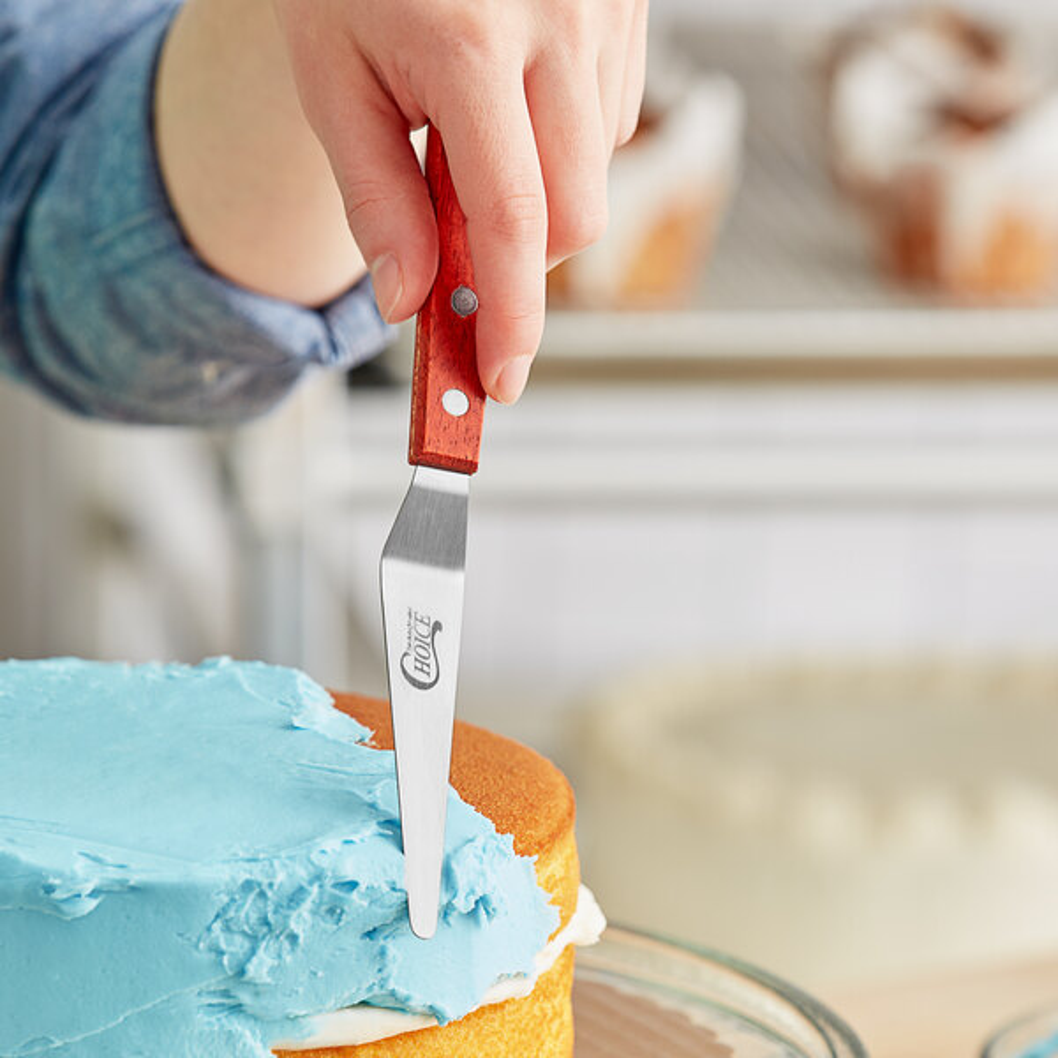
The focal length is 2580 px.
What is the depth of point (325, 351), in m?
0.917
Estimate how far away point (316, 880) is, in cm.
59.5
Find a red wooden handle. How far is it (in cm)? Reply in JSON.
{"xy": [447, 342], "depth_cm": 61.6}
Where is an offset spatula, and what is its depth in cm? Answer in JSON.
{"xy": [431, 545], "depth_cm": 59.3}
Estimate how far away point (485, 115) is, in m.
0.600
